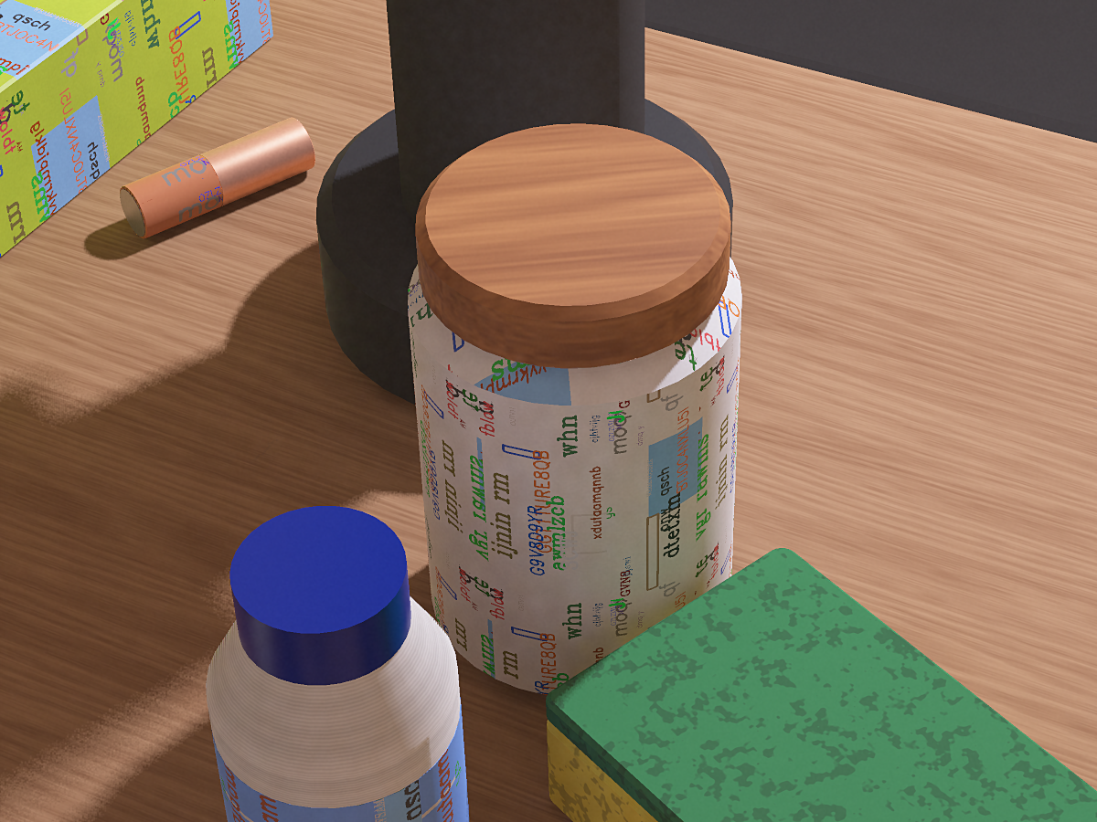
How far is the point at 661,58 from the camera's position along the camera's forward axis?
0.689 m

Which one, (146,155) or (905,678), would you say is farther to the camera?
(146,155)

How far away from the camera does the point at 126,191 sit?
2.061 feet

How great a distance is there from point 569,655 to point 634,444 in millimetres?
58

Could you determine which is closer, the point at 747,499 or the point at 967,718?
the point at 967,718

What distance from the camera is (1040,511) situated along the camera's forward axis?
0.556 meters

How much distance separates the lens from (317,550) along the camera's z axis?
16.77 inches

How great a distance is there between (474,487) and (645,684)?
0.165 feet

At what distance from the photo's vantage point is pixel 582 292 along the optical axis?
1.471 feet

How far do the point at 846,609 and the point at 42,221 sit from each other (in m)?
0.255

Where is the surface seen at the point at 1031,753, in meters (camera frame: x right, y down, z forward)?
(0.090, 0.064, 0.465)

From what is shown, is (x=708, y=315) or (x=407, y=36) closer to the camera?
(x=708, y=315)

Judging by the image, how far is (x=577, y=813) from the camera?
489mm

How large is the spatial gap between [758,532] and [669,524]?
0.072 metres

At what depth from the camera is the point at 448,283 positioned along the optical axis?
1.490ft

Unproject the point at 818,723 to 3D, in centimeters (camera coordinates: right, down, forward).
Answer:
(5.1, 5.9, 47.1)

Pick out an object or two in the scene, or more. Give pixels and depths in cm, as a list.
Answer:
- bottle (334,680): 42.0 cm
- battery (217,177): 63.4 cm

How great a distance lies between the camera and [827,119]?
66.6 centimetres
